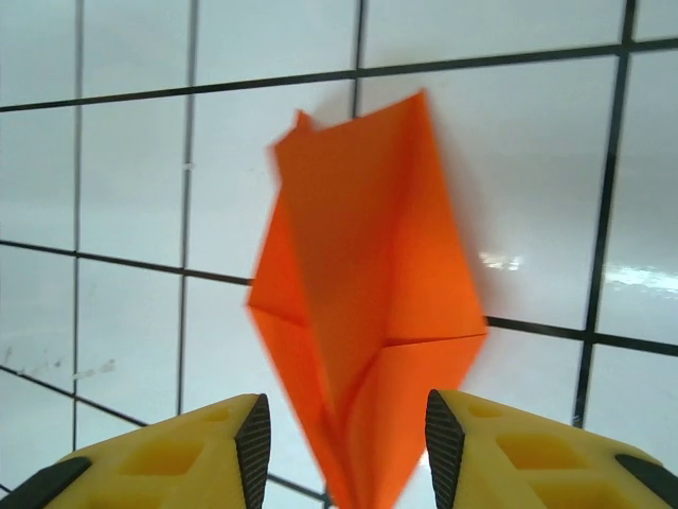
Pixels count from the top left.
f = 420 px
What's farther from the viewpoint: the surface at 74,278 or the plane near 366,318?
The surface at 74,278
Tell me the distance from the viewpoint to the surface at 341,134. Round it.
Approx. 14 centimetres
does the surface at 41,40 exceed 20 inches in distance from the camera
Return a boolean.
False
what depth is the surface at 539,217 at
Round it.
Approx. 16 centimetres
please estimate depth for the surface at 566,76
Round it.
Approx. 15 centimetres
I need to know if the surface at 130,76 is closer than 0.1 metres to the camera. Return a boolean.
False
